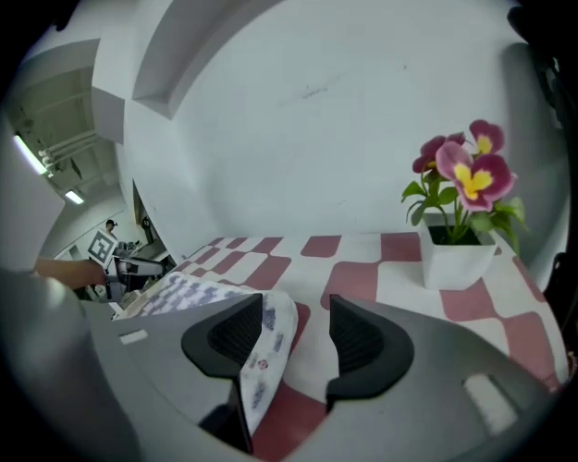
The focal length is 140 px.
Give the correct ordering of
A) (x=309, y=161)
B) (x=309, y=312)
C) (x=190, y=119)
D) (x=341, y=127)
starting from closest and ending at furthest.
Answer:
(x=309, y=312), (x=341, y=127), (x=309, y=161), (x=190, y=119)

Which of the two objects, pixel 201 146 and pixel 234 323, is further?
pixel 201 146

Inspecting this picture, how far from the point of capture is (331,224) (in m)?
0.316

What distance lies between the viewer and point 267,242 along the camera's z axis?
35.0 centimetres

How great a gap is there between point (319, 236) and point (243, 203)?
10.43 inches

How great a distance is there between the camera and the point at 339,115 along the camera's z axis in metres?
0.199

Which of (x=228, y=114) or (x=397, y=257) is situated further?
(x=228, y=114)

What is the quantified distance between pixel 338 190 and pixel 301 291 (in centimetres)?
20.9

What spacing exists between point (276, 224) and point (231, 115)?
1.069 feet

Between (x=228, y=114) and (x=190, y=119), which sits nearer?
(x=228, y=114)

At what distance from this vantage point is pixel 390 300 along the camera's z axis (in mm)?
123

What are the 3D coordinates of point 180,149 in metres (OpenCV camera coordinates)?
(-0.469, -0.350, 0.461)

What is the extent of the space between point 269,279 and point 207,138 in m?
0.470

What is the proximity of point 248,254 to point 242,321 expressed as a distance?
256 mm

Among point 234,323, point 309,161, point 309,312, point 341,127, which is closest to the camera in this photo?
point 234,323

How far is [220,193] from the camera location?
18.15 inches

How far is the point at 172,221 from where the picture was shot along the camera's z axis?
469mm

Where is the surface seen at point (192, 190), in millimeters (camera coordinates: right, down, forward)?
(-426, -176, 534)

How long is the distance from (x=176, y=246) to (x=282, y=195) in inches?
19.29

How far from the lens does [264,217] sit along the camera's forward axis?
1.344ft

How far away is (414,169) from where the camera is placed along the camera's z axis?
10.3cm

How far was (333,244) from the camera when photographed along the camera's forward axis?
0.835ft

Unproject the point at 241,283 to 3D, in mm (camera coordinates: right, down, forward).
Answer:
(-86, 95, 238)
